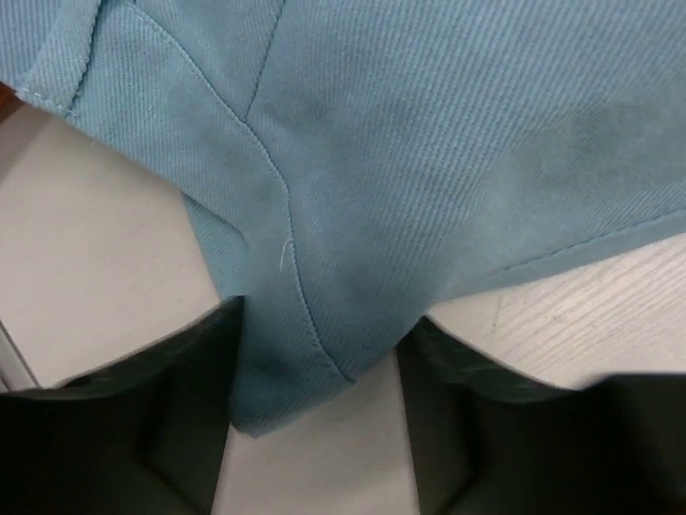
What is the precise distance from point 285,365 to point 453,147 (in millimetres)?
80

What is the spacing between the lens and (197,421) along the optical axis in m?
0.098

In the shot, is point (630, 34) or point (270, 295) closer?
point (630, 34)

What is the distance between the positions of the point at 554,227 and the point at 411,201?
0.174ft

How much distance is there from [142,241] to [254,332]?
62 millimetres

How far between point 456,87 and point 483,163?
0.019 meters

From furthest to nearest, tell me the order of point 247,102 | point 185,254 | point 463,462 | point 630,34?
point 185,254
point 247,102
point 630,34
point 463,462

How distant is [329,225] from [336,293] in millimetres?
19

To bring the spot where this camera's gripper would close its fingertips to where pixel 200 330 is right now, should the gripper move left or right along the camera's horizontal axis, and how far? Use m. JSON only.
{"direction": "left", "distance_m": 0.030}

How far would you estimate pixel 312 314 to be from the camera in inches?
4.84

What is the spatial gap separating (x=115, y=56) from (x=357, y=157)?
3.45 inches

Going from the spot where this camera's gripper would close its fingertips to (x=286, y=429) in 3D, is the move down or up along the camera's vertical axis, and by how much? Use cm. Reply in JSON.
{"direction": "down", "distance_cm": 4.6}

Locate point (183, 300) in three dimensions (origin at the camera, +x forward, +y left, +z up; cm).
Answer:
(16.0, 5.8, -1.6)

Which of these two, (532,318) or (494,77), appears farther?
(532,318)

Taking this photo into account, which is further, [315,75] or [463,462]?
[315,75]

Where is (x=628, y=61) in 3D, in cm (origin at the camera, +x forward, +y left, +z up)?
(9.6, -6.7, 4.5)

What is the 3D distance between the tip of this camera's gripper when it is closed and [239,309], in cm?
2.9

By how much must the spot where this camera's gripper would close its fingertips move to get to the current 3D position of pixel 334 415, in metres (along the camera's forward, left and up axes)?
(0.002, -0.005, -0.040)

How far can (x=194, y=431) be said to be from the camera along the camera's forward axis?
0.313 ft

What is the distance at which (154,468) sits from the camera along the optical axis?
0.248ft

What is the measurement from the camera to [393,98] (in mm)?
103

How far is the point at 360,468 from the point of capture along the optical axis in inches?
5.93

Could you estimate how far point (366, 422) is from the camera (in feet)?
0.492

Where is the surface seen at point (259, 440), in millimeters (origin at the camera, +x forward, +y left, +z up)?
(157, 29, -68)

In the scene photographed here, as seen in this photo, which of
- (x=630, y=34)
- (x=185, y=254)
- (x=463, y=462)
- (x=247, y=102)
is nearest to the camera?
(x=463, y=462)

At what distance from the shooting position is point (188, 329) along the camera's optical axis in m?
0.110

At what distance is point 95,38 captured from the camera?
13.1 centimetres
